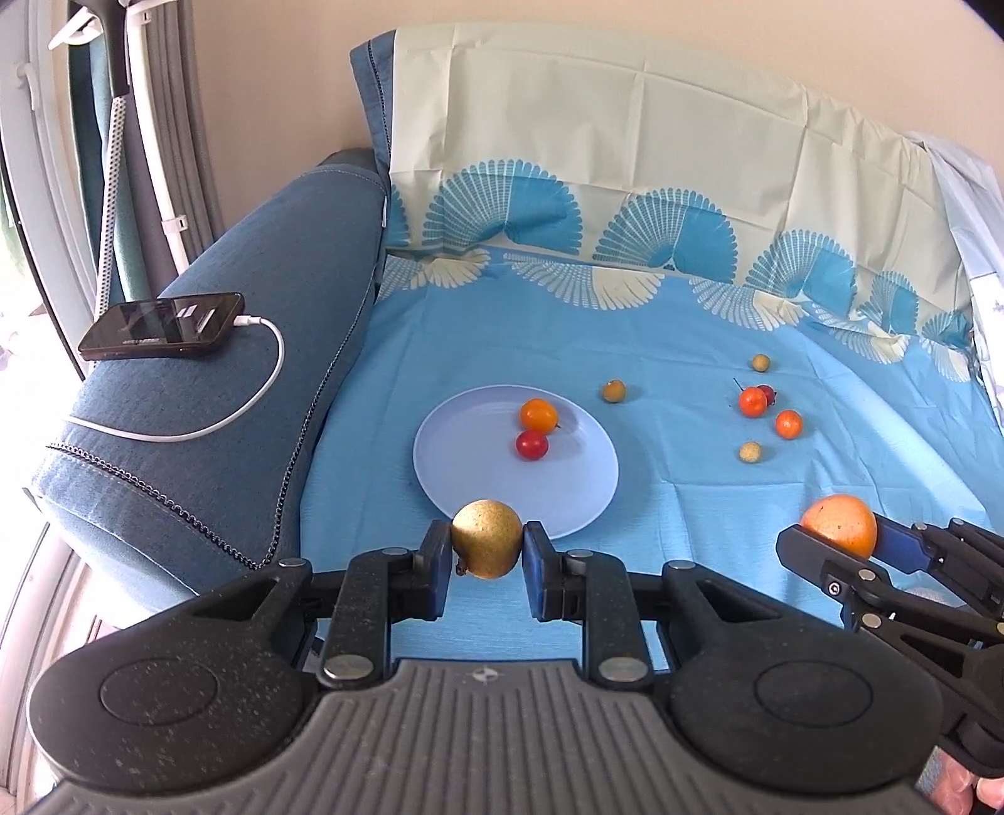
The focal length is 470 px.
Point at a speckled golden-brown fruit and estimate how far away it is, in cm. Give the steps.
Location: (486, 533)
Edge pixels: (484, 578), (488, 500)
Span in the image = sqrt((488 - 484)^2 + (578 - 500)^2) = 78 px
True span: about 2.4 cm
Depth = focal length * true span / span in the image = 470 * 2.4 / 78 = 14.5 cm
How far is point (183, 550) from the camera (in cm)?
23.9
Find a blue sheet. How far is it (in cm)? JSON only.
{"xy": [510, 326], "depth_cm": 61.8}
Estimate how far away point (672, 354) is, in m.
0.600
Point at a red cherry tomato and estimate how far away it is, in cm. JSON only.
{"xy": [531, 445], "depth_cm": 44.5}
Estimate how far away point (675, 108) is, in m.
0.576
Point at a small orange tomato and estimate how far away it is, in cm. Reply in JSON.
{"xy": [789, 422], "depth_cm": 48.8}
